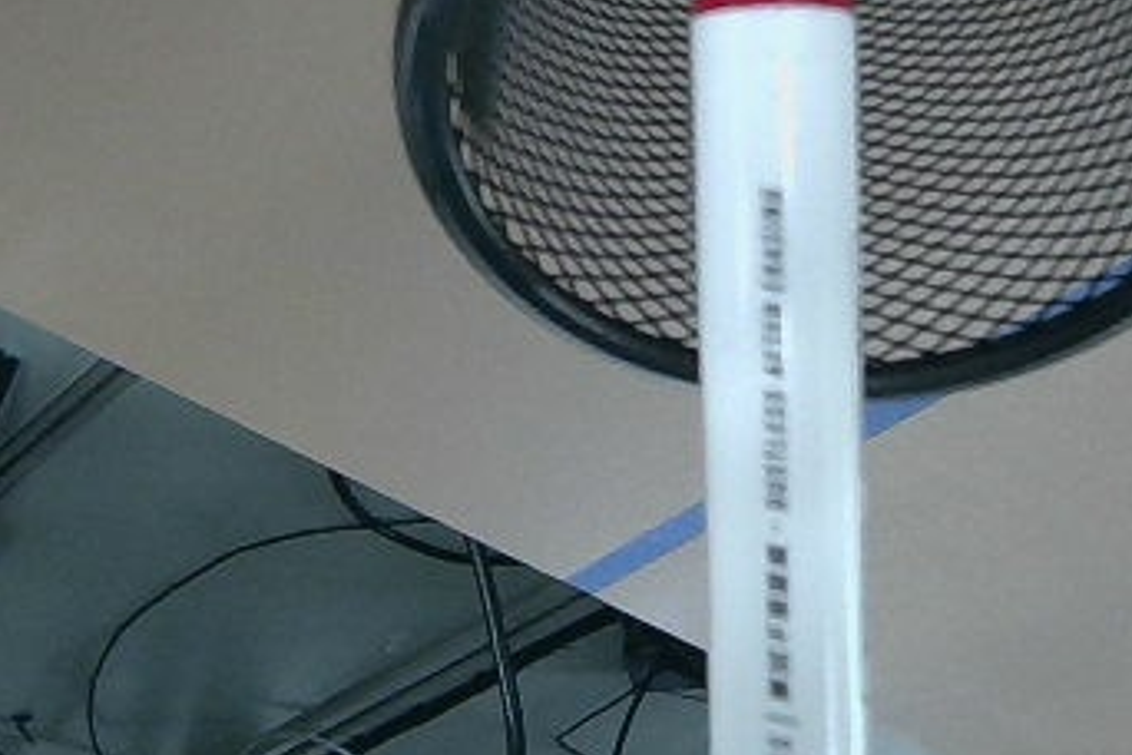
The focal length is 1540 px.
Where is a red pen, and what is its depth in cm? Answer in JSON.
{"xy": [776, 442], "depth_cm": 11.8}
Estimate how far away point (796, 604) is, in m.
0.12
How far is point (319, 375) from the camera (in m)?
0.36
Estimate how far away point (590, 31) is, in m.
0.20
